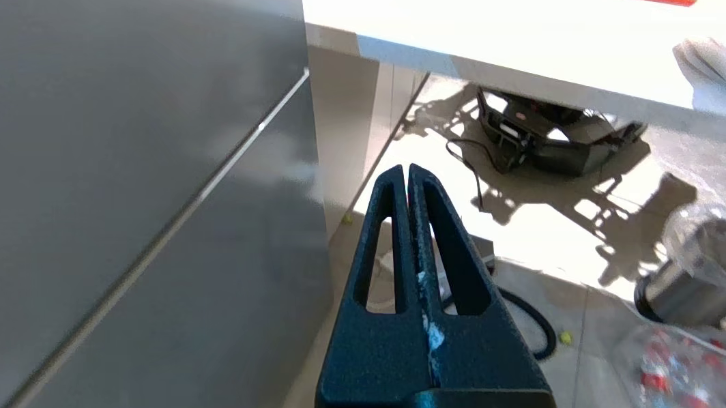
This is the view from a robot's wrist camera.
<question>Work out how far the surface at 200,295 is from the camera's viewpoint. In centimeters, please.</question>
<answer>56.6 centimeters</answer>
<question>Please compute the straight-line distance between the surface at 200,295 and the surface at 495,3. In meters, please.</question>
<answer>0.628 meters</answer>
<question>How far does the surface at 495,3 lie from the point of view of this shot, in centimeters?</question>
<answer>71.5 centimeters</answer>
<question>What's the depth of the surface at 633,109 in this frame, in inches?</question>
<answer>22.5 inches</answer>
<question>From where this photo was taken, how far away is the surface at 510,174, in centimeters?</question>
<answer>157.4 centimeters</answer>
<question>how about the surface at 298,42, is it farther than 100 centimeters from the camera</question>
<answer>no</answer>
